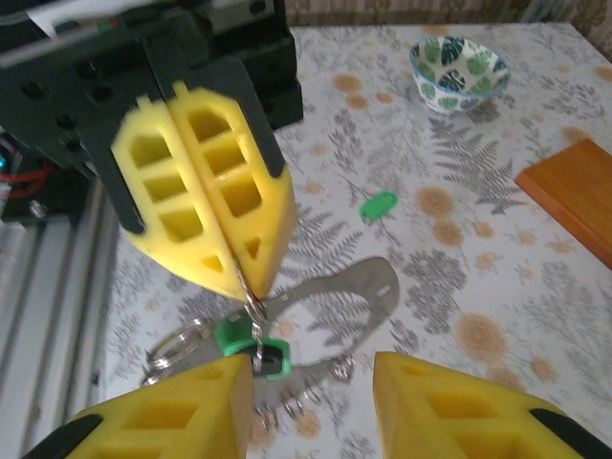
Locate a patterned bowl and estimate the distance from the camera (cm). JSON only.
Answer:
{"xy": [459, 62], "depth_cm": 49.7}

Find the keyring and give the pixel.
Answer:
[377, 284]

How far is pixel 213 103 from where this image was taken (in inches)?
4.32

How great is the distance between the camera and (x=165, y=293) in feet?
1.062

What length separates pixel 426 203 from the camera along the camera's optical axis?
39.8 cm

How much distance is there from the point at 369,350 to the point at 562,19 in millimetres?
736

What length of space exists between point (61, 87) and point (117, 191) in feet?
0.125

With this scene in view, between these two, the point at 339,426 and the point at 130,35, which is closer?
the point at 130,35

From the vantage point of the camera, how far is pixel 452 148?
1.469 feet

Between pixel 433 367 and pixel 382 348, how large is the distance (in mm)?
241

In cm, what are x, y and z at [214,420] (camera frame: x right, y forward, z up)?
(-1.6, 6.3, -3.2)

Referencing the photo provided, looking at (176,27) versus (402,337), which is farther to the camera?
(402,337)

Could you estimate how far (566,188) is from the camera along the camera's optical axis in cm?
39.8

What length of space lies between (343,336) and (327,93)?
32.4 cm

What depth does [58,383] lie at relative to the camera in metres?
0.281

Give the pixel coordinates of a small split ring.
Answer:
(251,304)

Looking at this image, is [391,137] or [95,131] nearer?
[95,131]

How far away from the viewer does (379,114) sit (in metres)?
0.475

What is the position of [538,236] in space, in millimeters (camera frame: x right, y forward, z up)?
(238, 382, -8)

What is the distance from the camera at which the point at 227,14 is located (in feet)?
0.412
